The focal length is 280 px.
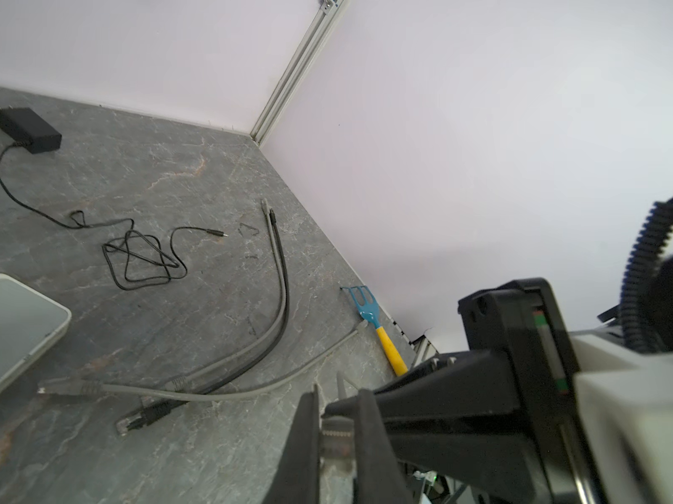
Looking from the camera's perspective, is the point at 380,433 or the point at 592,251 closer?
the point at 380,433

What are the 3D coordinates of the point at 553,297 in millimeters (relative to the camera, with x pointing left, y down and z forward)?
(-92, 18, 123)

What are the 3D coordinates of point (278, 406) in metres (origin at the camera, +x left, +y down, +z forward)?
(0.076, 0.190, 0.375)

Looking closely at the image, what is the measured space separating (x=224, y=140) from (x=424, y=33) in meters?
0.51

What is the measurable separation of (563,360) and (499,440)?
0.04 meters

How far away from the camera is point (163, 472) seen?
262 millimetres

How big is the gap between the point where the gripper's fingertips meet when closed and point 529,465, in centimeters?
7.5

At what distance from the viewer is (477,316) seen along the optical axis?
0.14 m

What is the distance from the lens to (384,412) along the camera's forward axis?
117mm

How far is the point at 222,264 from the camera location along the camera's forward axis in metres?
0.46

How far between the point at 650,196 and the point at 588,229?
100mm

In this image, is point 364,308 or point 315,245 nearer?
point 364,308

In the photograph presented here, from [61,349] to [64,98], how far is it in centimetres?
42.0

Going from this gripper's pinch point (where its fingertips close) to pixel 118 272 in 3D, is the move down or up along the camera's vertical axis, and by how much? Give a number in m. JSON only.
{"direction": "up", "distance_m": 0.026}

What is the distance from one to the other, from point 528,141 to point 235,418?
0.69 metres

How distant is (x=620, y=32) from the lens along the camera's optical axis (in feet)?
1.64

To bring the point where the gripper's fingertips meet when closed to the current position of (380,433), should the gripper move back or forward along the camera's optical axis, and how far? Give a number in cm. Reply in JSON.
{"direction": "back", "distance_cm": 2.2}

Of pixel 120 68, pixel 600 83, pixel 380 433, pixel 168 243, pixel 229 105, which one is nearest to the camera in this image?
pixel 380 433

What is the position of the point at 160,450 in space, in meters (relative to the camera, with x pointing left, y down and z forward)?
(0.168, 0.177, 0.269)

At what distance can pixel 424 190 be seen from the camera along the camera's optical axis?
2.263 feet

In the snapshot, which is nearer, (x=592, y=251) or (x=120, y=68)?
(x=120, y=68)

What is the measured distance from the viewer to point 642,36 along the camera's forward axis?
491 mm

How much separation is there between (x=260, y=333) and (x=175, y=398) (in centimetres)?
14.7

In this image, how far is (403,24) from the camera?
64.2 cm

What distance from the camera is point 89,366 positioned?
0.27m

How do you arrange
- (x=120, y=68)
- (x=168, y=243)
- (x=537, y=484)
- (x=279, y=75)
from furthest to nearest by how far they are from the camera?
(x=279, y=75)
(x=120, y=68)
(x=168, y=243)
(x=537, y=484)

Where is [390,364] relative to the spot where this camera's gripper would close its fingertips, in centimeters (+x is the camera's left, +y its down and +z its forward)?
(-11.3, 16.5, 49.1)
